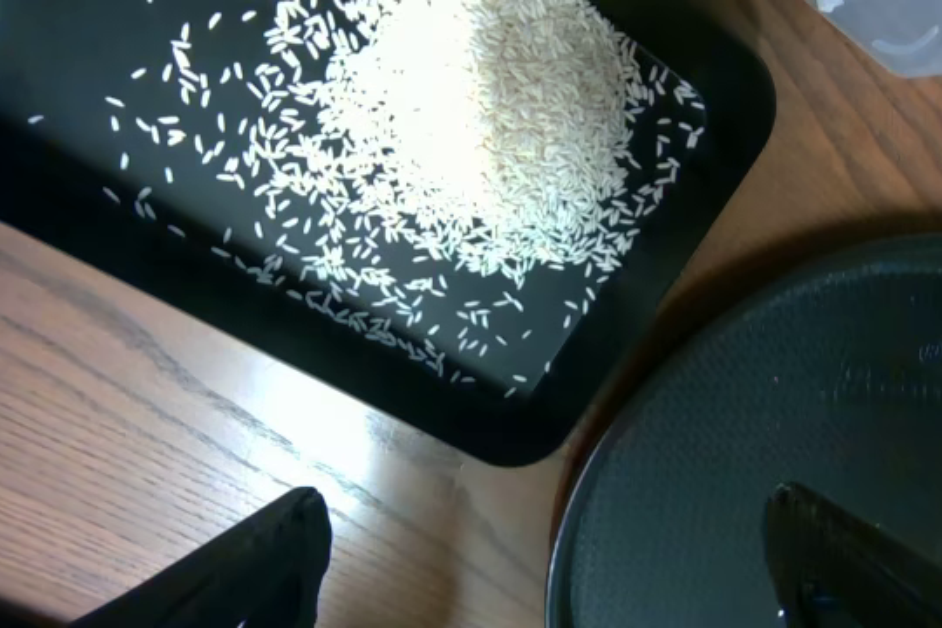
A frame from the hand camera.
Q1. How far away along the pointing direction is the black tray at (65, 46) from the gripper fingertips (inches)? A rough figure will do. Return JSON.
A1. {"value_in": 6}

Q2. Find the gripper displacement, left-right and up-down in the camera view, that aligns it with the black tray at (65, 46). I need it in inches. A rough figure will do. Return JSON. Use signs: + is right and down.
A2. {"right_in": -7, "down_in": -3}

